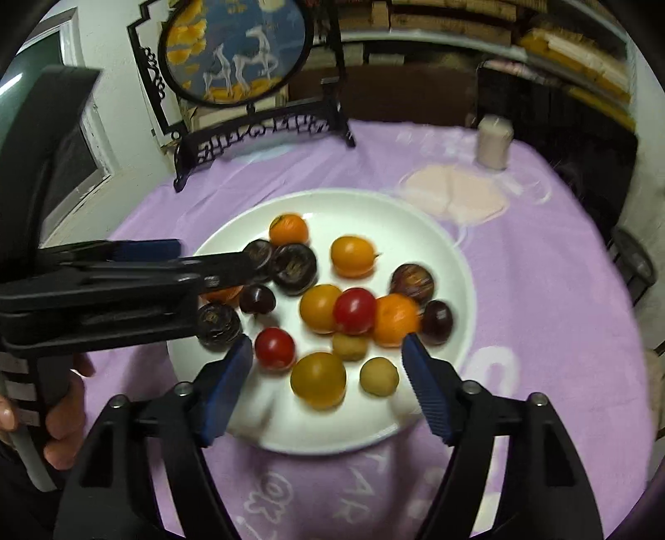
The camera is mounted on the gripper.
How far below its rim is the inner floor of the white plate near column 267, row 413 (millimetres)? 29
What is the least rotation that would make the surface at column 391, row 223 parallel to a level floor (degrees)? 38
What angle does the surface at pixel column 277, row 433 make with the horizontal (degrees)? 56
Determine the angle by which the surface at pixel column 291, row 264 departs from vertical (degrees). 52
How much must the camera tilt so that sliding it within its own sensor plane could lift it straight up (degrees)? 47
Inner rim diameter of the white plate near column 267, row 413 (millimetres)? 243
